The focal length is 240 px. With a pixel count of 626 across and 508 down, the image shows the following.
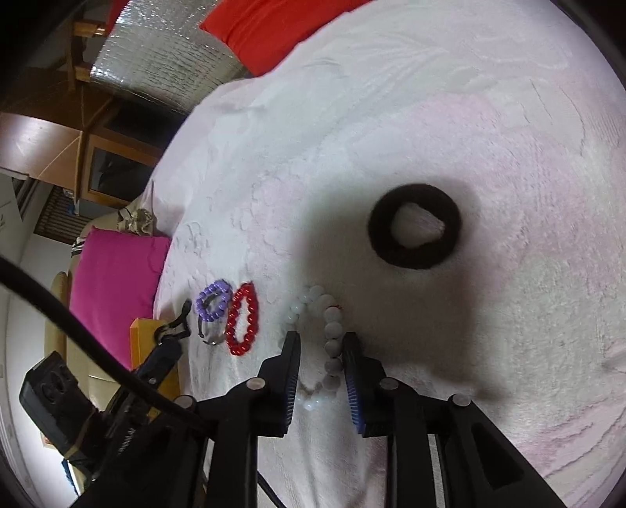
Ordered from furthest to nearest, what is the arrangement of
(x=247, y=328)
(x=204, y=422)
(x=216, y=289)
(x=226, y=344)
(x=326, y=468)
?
(x=216, y=289) > (x=226, y=344) > (x=247, y=328) > (x=326, y=468) > (x=204, y=422)

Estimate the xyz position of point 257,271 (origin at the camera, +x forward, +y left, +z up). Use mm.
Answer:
(199, 51, 3)

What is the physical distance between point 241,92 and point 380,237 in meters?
0.461

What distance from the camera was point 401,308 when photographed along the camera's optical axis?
0.360ft

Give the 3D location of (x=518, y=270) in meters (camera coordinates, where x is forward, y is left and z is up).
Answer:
(0.075, -0.085, 0.002)

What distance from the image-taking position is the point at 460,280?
0.304 ft

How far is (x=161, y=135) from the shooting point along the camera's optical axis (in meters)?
0.686

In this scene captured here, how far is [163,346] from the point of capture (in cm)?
15.9

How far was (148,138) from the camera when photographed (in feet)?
2.095

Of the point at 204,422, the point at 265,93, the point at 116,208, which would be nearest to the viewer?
the point at 204,422

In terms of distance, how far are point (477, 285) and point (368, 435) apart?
0.075 m

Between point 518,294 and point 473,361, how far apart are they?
0.113 ft

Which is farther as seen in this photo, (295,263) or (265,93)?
(265,93)

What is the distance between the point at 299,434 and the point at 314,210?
153 mm

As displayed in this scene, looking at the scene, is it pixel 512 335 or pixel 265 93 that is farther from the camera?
pixel 265 93

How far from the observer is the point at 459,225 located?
3.52 inches

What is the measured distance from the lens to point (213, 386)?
0.220 meters

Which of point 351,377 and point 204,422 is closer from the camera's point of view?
point 204,422

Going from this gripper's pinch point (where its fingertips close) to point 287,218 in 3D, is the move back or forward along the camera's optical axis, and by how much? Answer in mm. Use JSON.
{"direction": "forward", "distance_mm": 50}

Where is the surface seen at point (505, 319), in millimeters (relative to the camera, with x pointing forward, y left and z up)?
(76, -78, -18)

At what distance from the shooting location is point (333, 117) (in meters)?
0.166

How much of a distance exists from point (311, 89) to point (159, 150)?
805mm

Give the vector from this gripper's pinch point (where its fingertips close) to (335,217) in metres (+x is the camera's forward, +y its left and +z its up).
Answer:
(0.018, -0.010, 0.073)

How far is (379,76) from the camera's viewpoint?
0.143m

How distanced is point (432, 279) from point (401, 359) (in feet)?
0.132

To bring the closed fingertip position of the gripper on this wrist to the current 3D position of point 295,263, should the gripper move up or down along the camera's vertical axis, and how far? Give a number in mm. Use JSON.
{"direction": "up", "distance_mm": 45}

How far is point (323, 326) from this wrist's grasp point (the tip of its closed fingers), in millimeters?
11
